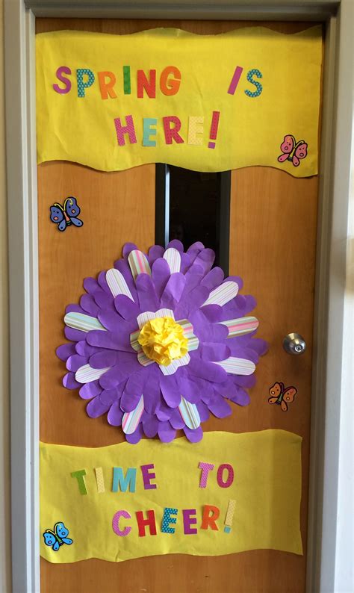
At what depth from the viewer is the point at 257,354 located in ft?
3.83

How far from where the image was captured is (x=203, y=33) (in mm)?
1109

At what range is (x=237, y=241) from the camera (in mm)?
1158

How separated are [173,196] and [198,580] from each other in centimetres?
100

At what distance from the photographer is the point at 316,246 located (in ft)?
3.80

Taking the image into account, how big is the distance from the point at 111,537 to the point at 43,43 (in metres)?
1.25

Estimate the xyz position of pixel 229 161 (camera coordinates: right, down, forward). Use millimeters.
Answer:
(129, -331, 1131)

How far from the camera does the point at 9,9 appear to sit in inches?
41.5

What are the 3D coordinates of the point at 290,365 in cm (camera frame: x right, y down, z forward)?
(29, 18, 118)

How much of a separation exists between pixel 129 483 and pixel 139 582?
0.89 ft

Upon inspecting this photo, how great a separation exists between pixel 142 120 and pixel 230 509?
3.32 ft

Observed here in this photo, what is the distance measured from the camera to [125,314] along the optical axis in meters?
1.15

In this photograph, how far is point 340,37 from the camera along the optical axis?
3.44ft

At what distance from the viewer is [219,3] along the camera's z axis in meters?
1.04

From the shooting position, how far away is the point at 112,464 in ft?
3.90

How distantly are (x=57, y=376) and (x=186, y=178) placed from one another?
23.5 inches

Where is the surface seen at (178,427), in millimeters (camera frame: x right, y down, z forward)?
(3, 333, 1168)

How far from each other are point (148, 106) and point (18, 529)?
1099 millimetres
